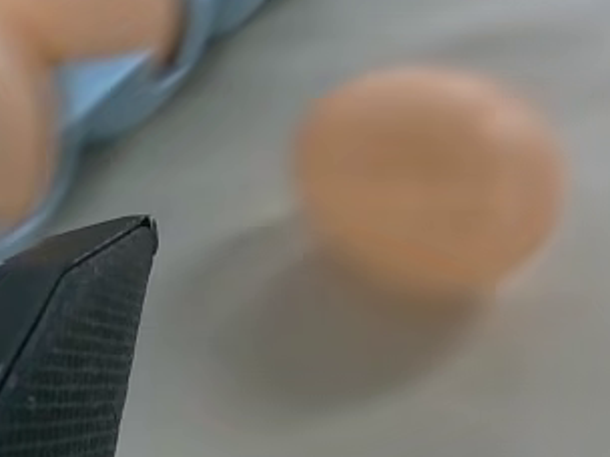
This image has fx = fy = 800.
Query: What's the z-distance of the egg near (426,179) from the camera? Use centimeters.
Result: 13.3 cm.
Query: How far is pixel (67,269) from where the picture was taken? Use centimeters.
Result: 7.7 cm.
Query: How far is pixel (448,179) from me, looking through this camera? Use centimeters.
Result: 13.2 cm.
